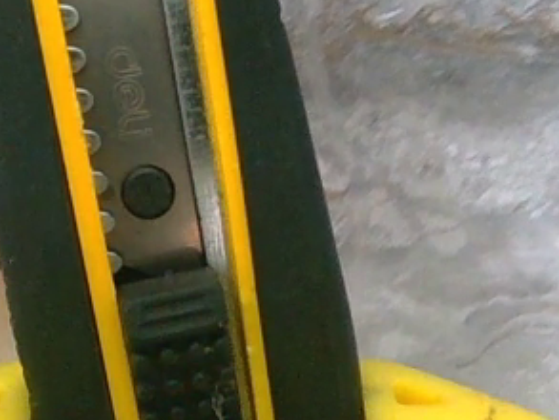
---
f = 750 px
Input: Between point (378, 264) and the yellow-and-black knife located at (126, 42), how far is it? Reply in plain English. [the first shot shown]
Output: The distance from the yellow-and-black knife located at (126, 42) to point (378, 264) is 17.9cm.
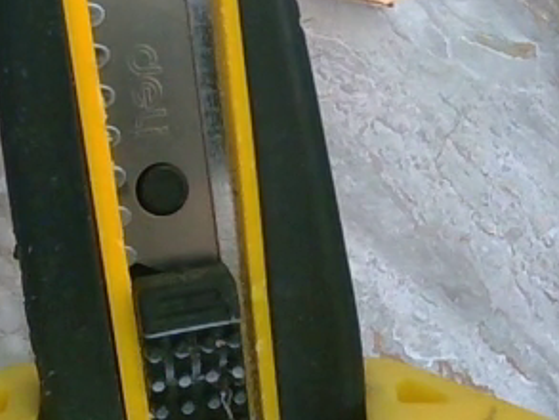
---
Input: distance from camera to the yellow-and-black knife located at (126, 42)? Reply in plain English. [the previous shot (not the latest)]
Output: The yellow-and-black knife located at (126, 42) has a depth from the camera of 7.6cm.
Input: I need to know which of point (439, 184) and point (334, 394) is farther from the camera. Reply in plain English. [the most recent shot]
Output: Comparing how far point (439, 184) and point (334, 394) are from the camera, the farther is point (439, 184).
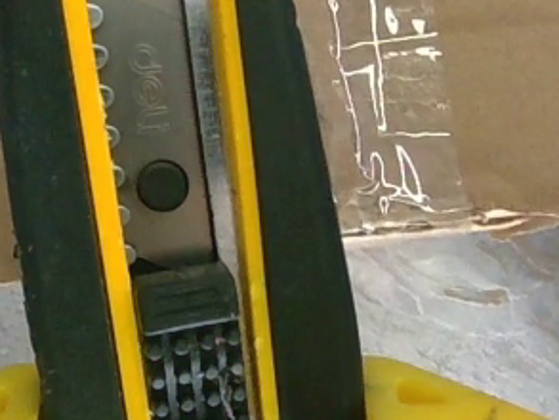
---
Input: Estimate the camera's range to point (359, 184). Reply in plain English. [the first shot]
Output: Along the camera's viewing axis, point (359, 184) is 25.0cm out.
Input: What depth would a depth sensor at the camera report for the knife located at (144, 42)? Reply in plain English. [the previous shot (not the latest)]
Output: The knife located at (144, 42) appears at a camera distance of 7.8cm.
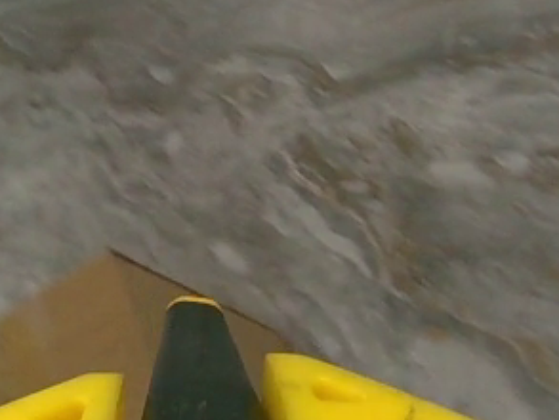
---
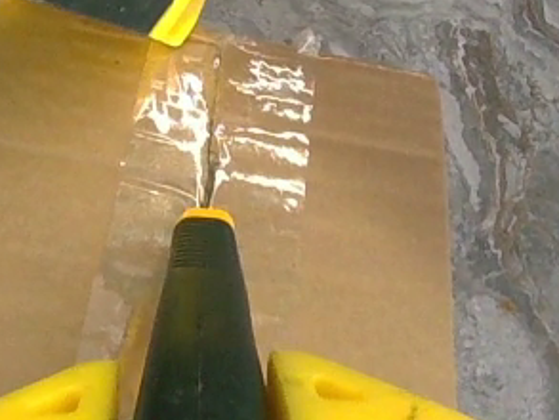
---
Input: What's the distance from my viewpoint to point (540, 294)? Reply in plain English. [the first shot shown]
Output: The distance between the lens and point (540, 294) is 24.5cm.
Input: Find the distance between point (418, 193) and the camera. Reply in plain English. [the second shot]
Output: The photo places point (418, 193) at a depth of 26.9cm.
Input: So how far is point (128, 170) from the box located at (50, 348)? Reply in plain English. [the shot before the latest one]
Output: The straight-line distance between point (128, 170) and the box located at (50, 348) is 26.9cm.
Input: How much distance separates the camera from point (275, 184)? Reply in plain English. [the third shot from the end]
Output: Seen from the camera, point (275, 184) lies at a depth of 7.7cm.
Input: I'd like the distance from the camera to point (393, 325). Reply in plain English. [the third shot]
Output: The distance from the camera to point (393, 325) is 30.3cm.
